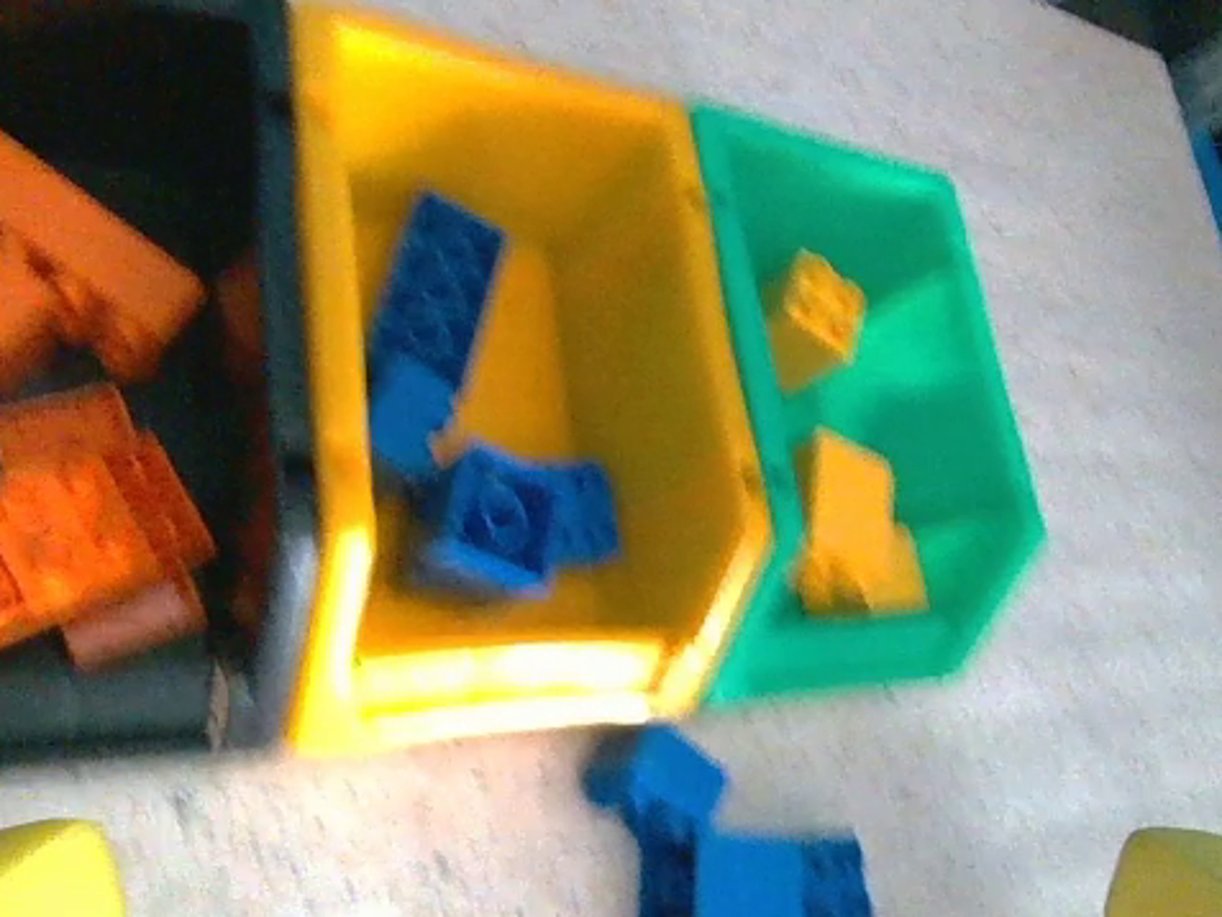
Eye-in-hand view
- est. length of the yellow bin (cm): 18.2
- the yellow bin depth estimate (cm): 32.3
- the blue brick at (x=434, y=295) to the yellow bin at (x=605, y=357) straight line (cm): 5.8
